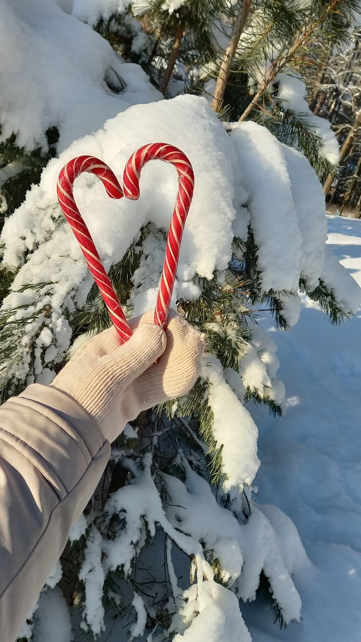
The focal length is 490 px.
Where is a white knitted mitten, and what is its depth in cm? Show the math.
Location: (133, 371)
Endpoints: (73, 398), (202, 337)
Apparent size = sqrt((202 - 73)^2 + (398 - 337)^2) = 143 px
Actual size: about 10.5 cm
Depth = focal length * actual size / apparent size = 490 * 10.5 / 143 = 36.0 cm
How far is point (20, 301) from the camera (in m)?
0.374
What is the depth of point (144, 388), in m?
0.386
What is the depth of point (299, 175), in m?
0.493
